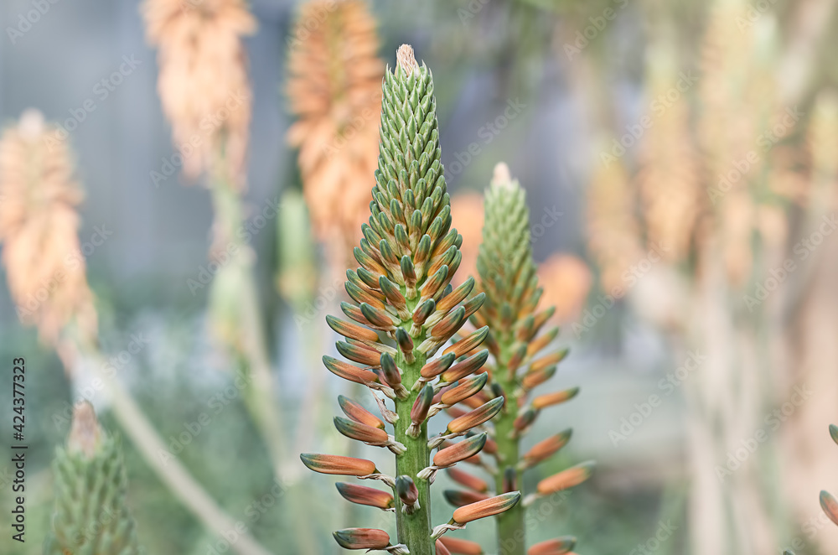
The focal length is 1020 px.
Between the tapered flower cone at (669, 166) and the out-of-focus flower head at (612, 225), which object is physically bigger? The tapered flower cone.
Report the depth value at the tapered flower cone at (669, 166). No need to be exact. Approximately 91 cm.
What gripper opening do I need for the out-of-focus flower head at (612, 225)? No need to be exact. Approximately 5 cm.
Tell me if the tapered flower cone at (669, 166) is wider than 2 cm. Yep.
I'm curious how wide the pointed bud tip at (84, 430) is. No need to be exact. Approximately 1 cm.
